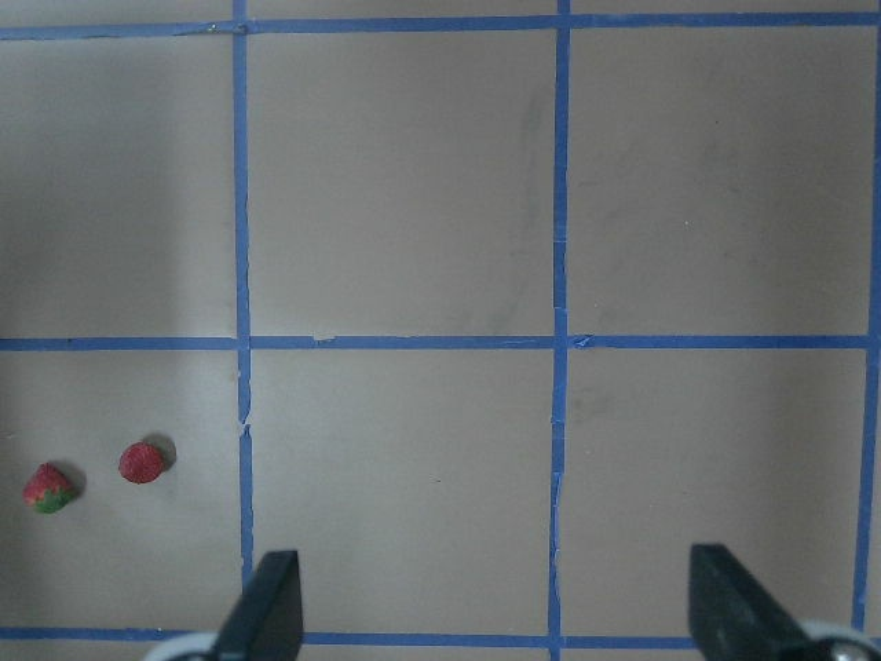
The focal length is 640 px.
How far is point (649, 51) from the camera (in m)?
0.47
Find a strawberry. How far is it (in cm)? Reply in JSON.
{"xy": [47, 492], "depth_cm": 47.9}
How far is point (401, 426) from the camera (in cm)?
49.5
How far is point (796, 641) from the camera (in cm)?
10.9
